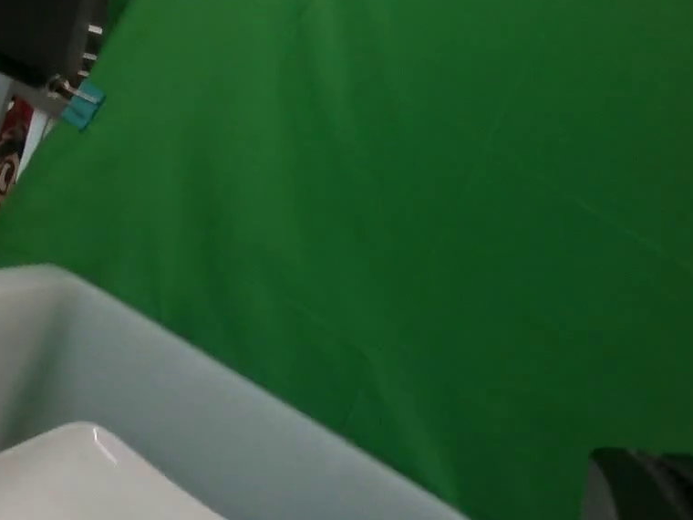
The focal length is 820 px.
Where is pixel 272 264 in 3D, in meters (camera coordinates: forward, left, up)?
(0.666, 0.060, -0.003)

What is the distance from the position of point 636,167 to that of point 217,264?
35.4 cm

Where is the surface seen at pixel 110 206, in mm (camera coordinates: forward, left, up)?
(650, 186, 42)

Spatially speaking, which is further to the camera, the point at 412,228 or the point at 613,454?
the point at 412,228

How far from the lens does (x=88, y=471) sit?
53.0cm

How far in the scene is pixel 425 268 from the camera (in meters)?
0.677

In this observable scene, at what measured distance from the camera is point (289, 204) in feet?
2.182

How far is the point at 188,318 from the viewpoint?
66.4 cm

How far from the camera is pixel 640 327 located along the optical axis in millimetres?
695

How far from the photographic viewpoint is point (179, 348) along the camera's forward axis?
628 millimetres

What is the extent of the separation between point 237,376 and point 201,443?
59mm

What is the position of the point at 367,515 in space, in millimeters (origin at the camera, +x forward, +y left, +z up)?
(640, -16, -201)

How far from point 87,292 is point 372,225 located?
0.748ft

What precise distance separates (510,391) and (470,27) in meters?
0.300

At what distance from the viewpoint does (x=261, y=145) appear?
2.173 ft

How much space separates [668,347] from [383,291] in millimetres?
248

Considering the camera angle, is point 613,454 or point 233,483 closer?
point 613,454

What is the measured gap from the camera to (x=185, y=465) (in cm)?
62.8

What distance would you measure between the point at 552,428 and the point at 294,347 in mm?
229

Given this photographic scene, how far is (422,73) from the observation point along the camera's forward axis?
0.668m
